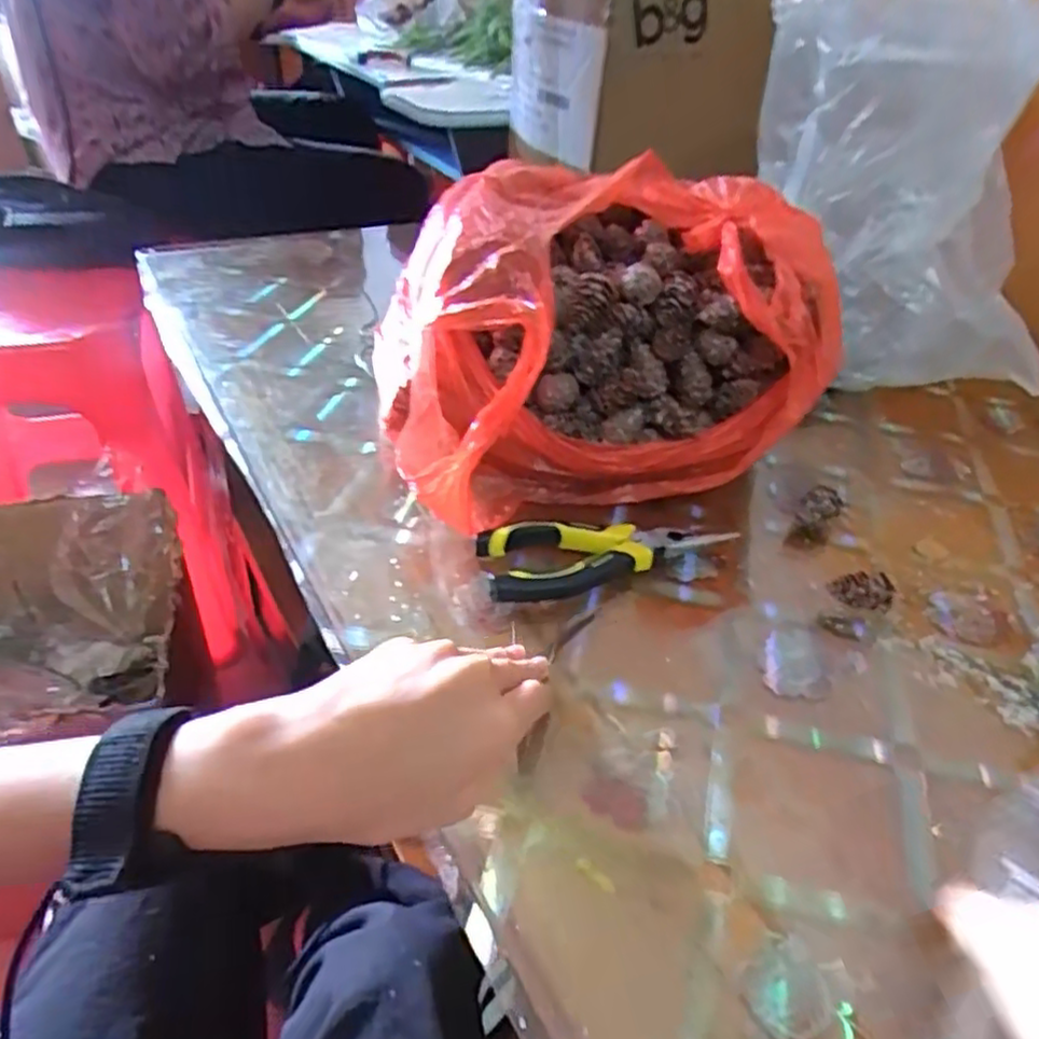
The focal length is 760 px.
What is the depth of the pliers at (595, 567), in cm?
44.3
